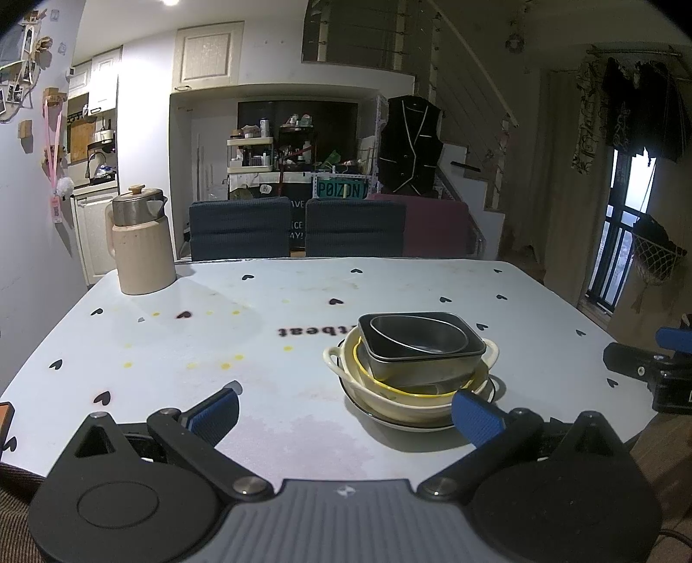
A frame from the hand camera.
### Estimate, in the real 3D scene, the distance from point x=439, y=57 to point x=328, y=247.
1.73 meters

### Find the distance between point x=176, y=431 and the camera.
0.08 meters

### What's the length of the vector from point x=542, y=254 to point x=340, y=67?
2.43 meters

